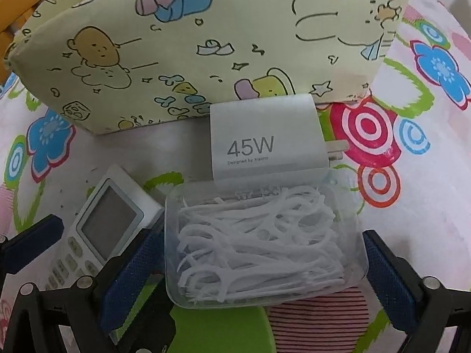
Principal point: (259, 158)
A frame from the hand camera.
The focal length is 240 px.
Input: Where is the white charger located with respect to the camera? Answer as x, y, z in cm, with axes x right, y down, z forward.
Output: (0.4, -1.2, 11.3)
